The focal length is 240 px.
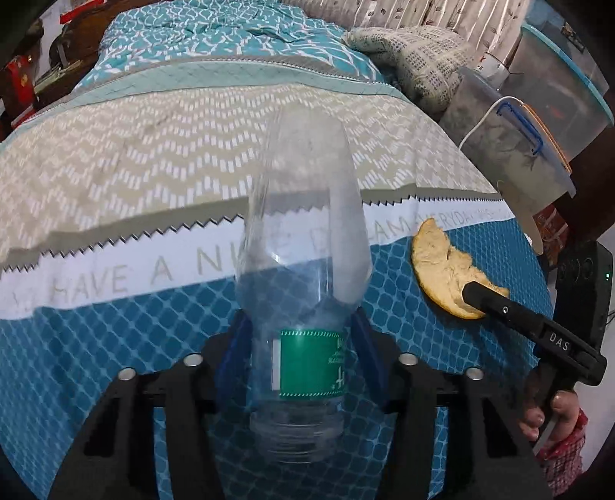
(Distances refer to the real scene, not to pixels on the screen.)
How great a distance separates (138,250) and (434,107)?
777 millimetres

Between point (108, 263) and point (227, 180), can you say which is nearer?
point (108, 263)

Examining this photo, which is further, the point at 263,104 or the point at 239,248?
the point at 263,104

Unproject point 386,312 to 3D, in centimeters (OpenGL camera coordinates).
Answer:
(5.9, -3.7, -15.3)

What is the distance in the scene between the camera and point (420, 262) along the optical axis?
172 mm

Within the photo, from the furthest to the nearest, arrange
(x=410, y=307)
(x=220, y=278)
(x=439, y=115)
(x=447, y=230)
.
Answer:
(x=439, y=115), (x=447, y=230), (x=410, y=307), (x=220, y=278)

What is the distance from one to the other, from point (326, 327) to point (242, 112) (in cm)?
25.9

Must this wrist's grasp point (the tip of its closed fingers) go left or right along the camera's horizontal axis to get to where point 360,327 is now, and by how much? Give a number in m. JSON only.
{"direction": "right", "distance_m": 0.027}

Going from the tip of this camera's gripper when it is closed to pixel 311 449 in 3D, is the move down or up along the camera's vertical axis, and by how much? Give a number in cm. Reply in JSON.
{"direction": "down", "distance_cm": 5.0}

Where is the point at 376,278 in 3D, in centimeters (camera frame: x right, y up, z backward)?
(5.4, -1.5, -16.3)

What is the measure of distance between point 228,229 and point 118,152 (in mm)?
158

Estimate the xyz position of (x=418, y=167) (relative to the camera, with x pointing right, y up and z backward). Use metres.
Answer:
(0.154, 0.119, -0.268)

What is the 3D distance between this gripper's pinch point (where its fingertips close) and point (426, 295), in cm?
10.6

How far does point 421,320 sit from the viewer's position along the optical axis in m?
0.16

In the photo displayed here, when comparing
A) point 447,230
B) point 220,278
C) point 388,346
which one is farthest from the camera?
point 447,230

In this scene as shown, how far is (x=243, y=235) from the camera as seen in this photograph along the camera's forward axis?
0.509 feet

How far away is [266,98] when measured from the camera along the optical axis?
267 mm

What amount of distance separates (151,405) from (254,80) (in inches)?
17.22

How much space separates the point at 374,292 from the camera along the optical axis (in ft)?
0.52

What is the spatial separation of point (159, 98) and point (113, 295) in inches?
11.33

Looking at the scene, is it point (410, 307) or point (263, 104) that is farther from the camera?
point (263, 104)

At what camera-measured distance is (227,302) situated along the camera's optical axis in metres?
0.13

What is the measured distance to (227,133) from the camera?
0.21 m

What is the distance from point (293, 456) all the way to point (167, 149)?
251 millimetres

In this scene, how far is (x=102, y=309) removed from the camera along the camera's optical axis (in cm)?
10.5

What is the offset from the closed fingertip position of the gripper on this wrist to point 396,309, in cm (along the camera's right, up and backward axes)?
(6.8, -0.2, -2.5)

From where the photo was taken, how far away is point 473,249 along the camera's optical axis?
219 millimetres
